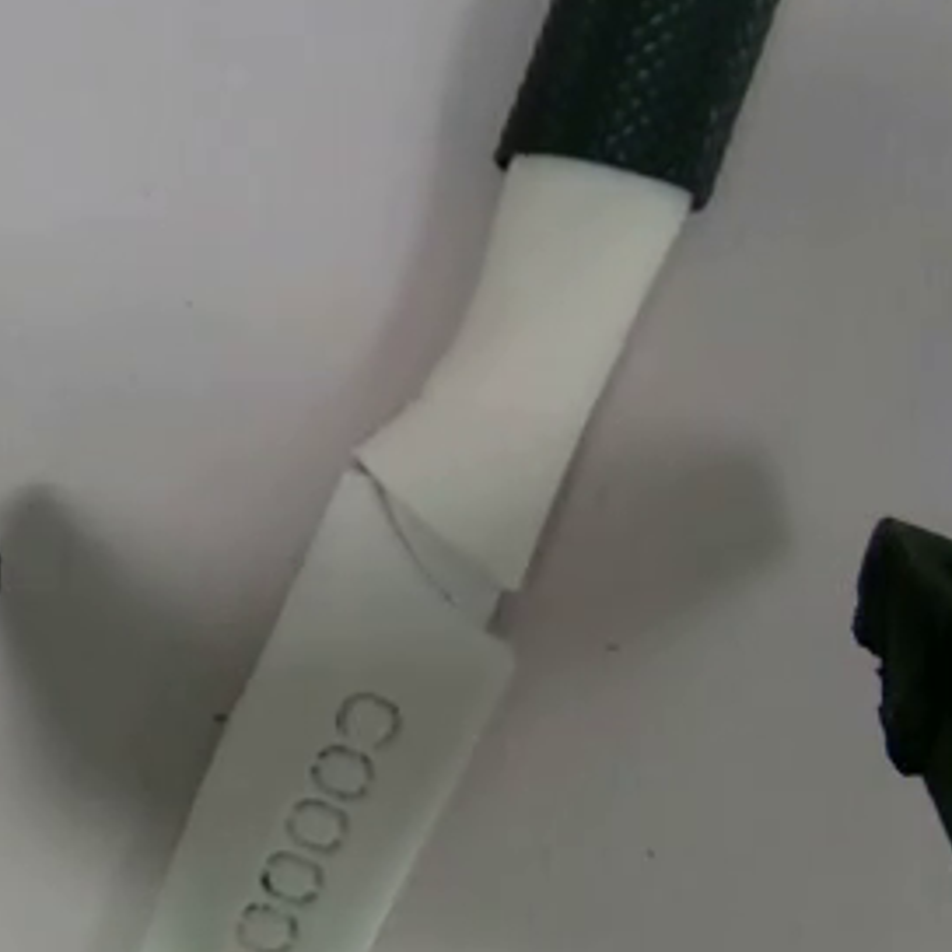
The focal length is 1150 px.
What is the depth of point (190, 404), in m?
0.127
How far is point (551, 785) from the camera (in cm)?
13.7
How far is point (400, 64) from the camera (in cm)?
12.2
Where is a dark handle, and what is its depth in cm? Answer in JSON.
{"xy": [659, 15], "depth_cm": 11.2}
